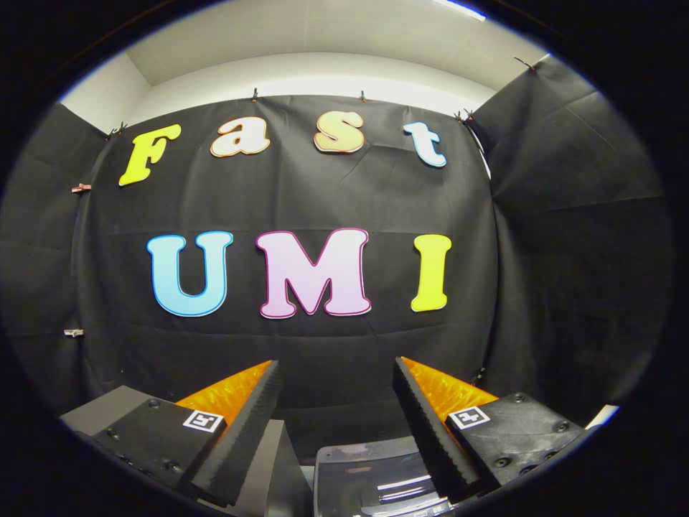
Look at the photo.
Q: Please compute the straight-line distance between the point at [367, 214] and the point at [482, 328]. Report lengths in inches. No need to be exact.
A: 28
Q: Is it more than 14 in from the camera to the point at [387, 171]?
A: Yes
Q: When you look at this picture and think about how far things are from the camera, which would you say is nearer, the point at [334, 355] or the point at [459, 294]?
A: point at [334, 355]
